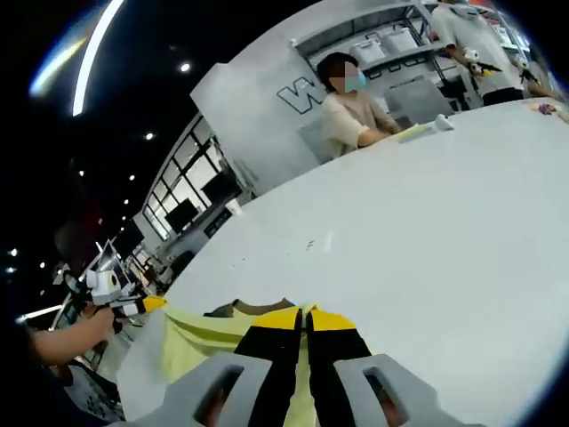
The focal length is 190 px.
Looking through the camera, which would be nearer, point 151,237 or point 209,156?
point 209,156

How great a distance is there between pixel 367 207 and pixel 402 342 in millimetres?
270

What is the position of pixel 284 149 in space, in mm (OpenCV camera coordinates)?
(-145, -1036, 2550)

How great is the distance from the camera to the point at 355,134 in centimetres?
77.6

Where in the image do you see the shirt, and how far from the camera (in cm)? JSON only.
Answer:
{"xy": [191, 342], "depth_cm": 22.6}

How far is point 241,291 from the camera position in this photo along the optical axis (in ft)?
1.172

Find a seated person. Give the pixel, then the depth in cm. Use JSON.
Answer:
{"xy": [351, 111], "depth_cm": 85.9}

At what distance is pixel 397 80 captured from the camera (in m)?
1.563

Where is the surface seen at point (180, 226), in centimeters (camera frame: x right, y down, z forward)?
(-186.8, 6.7, 267.1)

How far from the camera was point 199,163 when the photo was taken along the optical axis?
378.4 cm

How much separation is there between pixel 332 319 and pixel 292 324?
0.071 feet

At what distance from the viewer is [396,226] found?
0.262m

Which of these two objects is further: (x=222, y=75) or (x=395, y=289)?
(x=222, y=75)

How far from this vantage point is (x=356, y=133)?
76.9cm

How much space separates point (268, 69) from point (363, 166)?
97.50 inches

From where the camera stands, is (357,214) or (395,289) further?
(357,214)

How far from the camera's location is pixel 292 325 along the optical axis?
3.33 inches

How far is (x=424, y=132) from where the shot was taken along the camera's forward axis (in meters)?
0.498

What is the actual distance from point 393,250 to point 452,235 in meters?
0.087
